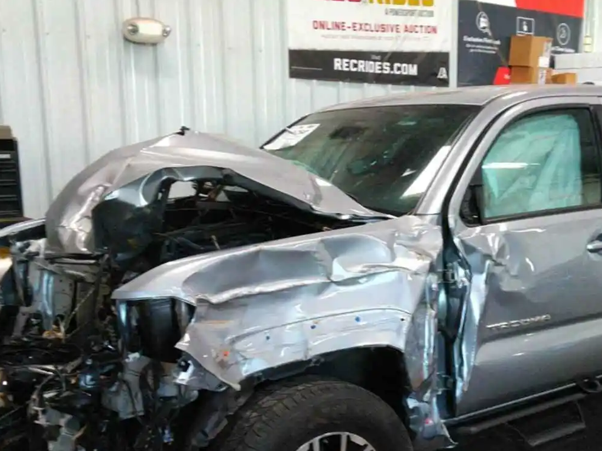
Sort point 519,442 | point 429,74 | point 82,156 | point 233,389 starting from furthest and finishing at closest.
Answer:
point 429,74, point 82,156, point 519,442, point 233,389

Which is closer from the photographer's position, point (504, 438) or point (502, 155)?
point (502, 155)

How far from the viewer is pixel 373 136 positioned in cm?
349

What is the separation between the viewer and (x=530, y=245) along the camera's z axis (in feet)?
9.90

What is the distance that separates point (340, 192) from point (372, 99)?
1.15 meters

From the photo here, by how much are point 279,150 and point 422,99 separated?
0.72 meters

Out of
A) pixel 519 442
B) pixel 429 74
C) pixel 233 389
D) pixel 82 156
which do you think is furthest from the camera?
pixel 429 74

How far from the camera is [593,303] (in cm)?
323

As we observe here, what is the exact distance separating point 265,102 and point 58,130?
5.59 feet

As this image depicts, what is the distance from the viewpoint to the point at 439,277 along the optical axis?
9.12 ft

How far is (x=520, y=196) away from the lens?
3.15m

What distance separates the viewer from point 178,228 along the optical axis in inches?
128

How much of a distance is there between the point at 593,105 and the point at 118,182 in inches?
81.1

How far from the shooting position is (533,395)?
3178 mm

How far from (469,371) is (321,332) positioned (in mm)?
717

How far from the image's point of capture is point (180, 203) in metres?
3.52

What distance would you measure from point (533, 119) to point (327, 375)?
4.62ft

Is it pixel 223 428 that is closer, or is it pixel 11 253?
pixel 223 428

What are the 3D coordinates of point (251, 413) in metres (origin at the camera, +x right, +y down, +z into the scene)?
(-0.15, 0.57, 2.41)

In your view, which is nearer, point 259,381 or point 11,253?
point 259,381

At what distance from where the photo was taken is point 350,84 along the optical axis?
7347mm

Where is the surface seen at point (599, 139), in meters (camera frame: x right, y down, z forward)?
(1.31, -0.38, 3.43)

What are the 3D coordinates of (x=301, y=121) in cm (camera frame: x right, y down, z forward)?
(1, -53, 414)
